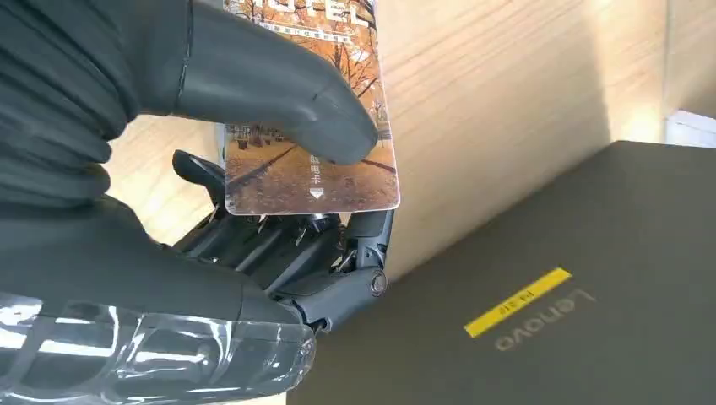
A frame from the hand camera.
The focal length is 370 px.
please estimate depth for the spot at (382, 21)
Close to 0.228 m.
